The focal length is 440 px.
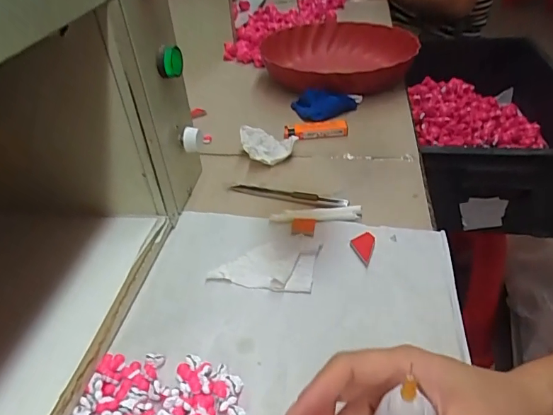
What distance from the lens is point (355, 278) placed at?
0.377 metres

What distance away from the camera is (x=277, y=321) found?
34.7cm

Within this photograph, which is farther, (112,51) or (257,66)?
(257,66)

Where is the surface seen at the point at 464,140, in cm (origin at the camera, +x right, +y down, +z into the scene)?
(34.7, -12.3, 81.8)

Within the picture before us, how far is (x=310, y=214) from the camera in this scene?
439mm

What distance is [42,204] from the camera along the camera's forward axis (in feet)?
1.409

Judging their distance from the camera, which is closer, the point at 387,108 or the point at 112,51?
the point at 112,51

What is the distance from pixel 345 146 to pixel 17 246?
37.6 cm

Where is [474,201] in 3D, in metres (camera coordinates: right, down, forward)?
(0.314, -0.009, 0.703)

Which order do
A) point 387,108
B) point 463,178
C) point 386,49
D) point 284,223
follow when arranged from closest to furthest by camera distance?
point 284,223 → point 387,108 → point 463,178 → point 386,49

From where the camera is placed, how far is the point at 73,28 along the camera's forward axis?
0.328 metres

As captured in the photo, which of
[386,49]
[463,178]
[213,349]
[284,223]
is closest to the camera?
[213,349]

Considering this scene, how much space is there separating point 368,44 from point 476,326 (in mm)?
608

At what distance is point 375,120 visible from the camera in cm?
58.0

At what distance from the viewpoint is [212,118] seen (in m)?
0.840

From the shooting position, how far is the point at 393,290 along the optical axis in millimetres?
365

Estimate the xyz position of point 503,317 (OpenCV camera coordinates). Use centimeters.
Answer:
(48.5, 23.5, 94.7)

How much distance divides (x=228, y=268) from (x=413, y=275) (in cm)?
15.9

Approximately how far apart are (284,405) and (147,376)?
0.098 meters

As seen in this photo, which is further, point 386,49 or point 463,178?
point 386,49

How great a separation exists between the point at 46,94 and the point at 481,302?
0.849 m

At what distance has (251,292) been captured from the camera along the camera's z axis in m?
0.374

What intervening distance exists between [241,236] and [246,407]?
0.161 metres
